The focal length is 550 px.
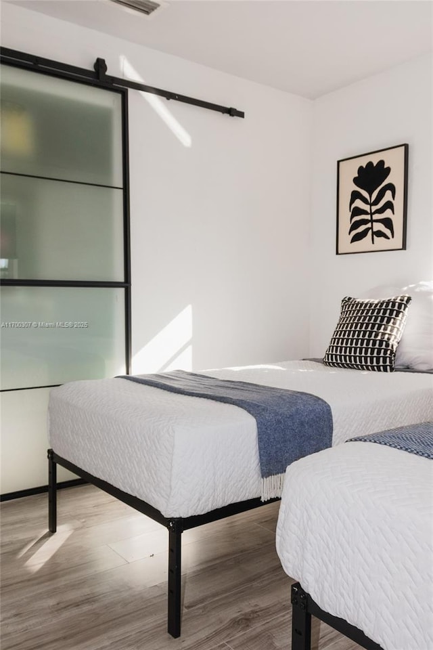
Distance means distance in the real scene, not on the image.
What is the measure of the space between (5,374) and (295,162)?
2.64 metres

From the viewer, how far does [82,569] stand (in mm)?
2182

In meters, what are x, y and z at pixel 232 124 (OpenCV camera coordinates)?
(0.11, -1.40, 3.85)

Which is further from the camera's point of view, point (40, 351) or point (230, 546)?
point (40, 351)

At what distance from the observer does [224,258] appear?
3.87 m

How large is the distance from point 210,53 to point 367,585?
3.25m

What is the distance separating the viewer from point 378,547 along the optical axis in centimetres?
113

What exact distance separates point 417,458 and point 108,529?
1.70 metres

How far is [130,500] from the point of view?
1.98 meters

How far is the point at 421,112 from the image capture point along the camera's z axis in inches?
139

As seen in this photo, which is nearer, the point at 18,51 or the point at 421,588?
the point at 421,588

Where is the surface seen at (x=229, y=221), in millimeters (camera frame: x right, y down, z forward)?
(93, -727, 3875)

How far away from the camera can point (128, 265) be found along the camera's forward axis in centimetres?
333

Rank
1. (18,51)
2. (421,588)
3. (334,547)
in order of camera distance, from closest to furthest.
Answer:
1. (421,588)
2. (334,547)
3. (18,51)

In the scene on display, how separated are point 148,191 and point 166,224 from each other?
9.2 inches

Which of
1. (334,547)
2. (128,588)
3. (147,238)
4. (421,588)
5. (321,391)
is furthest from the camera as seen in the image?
(147,238)

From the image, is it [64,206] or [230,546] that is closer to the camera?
[230,546]

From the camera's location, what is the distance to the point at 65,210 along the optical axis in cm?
313

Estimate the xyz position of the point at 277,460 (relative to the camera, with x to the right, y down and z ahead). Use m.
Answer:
(0.22, 0.49, 2.00)

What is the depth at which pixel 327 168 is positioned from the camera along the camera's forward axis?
4.22 m

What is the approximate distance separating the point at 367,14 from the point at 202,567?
2.89m

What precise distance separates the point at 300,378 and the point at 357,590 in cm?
160

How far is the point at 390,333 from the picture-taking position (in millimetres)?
3006
